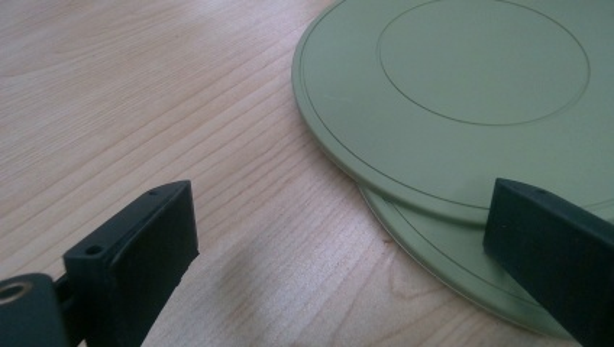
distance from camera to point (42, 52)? Approximately 195 millimeters
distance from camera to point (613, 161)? Approximately 92 millimeters
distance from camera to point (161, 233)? Approximately 72 millimeters
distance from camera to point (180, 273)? Approximately 80 millimeters
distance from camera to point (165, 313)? Approximately 107 millimeters
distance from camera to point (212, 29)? Approximately 191 millimeters
